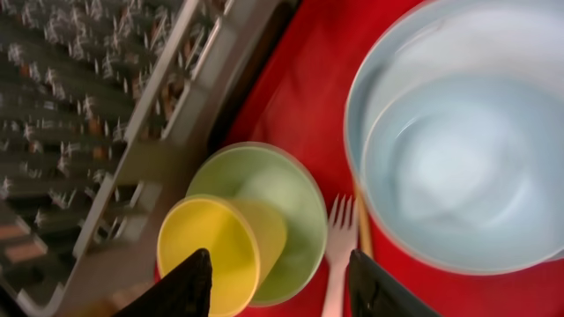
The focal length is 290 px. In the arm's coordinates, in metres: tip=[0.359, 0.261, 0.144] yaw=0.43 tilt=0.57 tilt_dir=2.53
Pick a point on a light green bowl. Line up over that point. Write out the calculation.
Light green bowl: pixel (251, 171)
Where the gripper would land: (334, 210)
Error right in the image ≈ -0.070 m
Error up in the image ≈ 0.031 m
Image right, in the arm's axes = (cos(yaw), sin(yaw)) = (cos(0.43), sin(0.43)) = (0.909, 0.417)
Image up, in the arm's axes = (-sin(yaw), cos(yaw)) = (-0.417, 0.909)
Move = error right × image right + error up × image up = -0.070 × (0.909, 0.417) + 0.031 × (-0.417, 0.909) = (-0.077, -0.001) m
Goal = tip + move = (0.359, 0.261) + (-0.077, -0.001) = (0.282, 0.260) m
Length of the move = √((-0.077)² + (-0.001)²) = 0.077 m
Lined up before moving (within 0.02 m)? 0.077 ≥ 0.02, so no
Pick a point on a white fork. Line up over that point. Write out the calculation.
White fork: pixel (344, 229)
Where the gripper would land: (334, 210)
Error right in the image ≈ 0.008 m
Error up in the image ≈ -0.015 m
Image right, in the arm's axes = (cos(yaw), sin(yaw)) = (cos(0.43), sin(0.43)) = (0.909, 0.417)
Image up, in the arm's axes = (-sin(yaw), cos(yaw)) = (-0.417, 0.909)
Move = error right × image right + error up × image up = 0.008 × (0.909, 0.417) + (-0.015) × (-0.417, 0.909) = (0.014, -0.010) m
Goal = tip + move = (0.359, 0.261) + (0.014, -0.010) = (0.373, 0.251) m
Length of the move = √(0.014² + (-0.010)²) = 0.017 m
Lined up before moving (within 0.02 m)? 0.017 < 0.02, so yes
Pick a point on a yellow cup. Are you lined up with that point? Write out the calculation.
Yellow cup: pixel (253, 230)
Where the gripper would land: (334, 210)
Error right in the image ≈ -0.038 m
Error up in the image ≈ -0.004 m
Image right, in the arm's axes = (cos(yaw), sin(yaw)) = (cos(0.43), sin(0.43)) = (0.909, 0.417)
Image up, in the arm's axes = (-sin(yaw), cos(yaw)) = (-0.417, 0.909)
Move = error right × image right + error up × image up = -0.038 × (0.909, 0.417) + (-0.004) × (-0.417, 0.909) = (-0.033, -0.019) m
Goal = tip + move = (0.359, 0.261) + (-0.033, -0.019) = (0.326, 0.242) m
Length of the move = √((-0.033)² + (-0.019)²) = 0.038 m
Lined up (within 0.02 m)? 0.038 ≥ 0.02, so no
